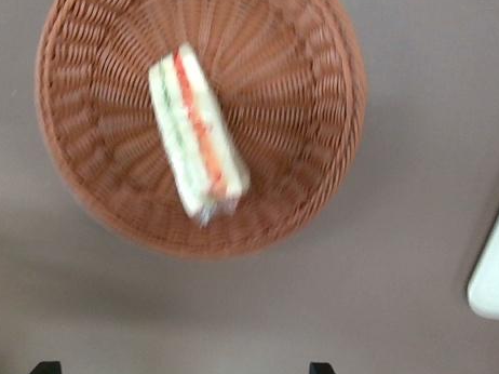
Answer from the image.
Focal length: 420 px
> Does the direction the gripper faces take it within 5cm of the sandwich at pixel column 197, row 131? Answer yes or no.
No.
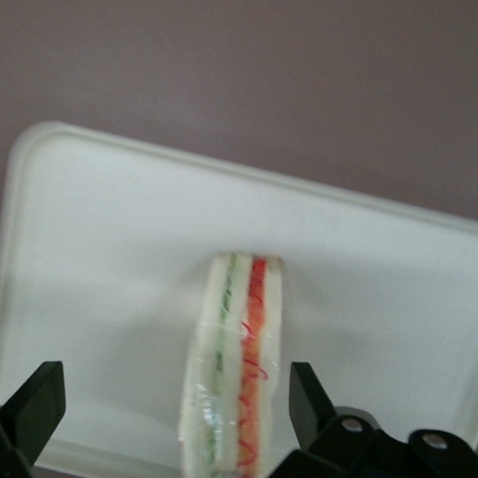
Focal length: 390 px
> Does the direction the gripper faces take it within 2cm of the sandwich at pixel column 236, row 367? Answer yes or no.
No.
